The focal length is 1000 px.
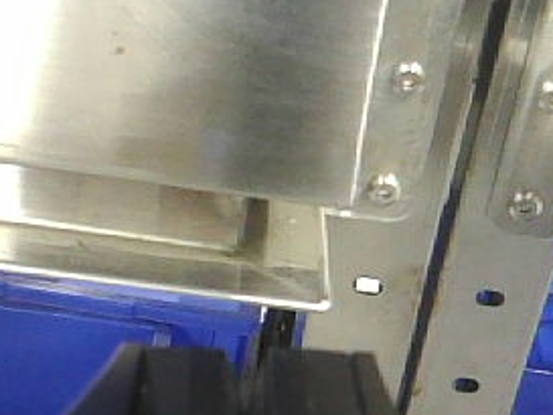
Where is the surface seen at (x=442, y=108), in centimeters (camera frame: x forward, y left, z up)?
(40.0, -6.6, 3.9)

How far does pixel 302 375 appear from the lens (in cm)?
10.9

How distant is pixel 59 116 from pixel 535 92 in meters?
0.212

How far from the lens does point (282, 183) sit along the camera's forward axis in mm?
265

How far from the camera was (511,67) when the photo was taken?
1.303 feet

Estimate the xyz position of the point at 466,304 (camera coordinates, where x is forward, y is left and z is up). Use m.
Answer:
(0.442, -0.083, -0.042)

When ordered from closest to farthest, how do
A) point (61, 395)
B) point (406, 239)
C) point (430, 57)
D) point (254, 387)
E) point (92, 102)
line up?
point (254, 387)
point (92, 102)
point (430, 57)
point (406, 239)
point (61, 395)

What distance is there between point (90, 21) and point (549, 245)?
9.97 inches

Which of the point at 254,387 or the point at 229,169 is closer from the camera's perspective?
the point at 254,387

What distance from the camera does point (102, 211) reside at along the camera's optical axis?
0.940 feet

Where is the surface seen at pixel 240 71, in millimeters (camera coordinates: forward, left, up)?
(251, 9, 34)

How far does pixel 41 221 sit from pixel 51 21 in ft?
0.220

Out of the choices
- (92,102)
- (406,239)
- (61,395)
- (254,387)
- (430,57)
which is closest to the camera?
(254,387)

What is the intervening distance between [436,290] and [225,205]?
0.174m

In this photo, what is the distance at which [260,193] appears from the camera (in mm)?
266

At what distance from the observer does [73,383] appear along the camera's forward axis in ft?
3.028

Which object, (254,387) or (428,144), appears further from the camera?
(428,144)

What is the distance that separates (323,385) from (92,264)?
186 millimetres

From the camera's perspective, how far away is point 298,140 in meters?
0.260

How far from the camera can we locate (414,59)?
37.6 centimetres

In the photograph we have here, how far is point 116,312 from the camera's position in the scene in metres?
0.920

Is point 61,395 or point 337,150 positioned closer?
point 337,150

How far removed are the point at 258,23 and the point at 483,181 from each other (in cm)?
19.5
